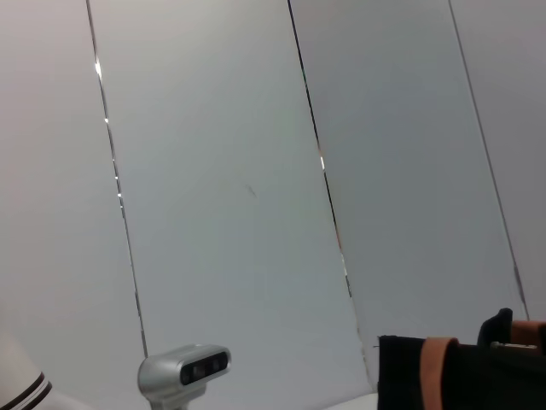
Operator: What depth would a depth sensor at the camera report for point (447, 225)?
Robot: 86.3 cm
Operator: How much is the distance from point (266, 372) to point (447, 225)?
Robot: 40.5 cm
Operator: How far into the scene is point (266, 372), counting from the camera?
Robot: 92.2 cm
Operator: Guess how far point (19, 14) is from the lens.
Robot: 84.5 cm
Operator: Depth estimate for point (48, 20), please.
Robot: 85.8 cm
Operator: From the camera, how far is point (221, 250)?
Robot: 92.0 cm
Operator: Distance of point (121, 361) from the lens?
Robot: 83.8 cm
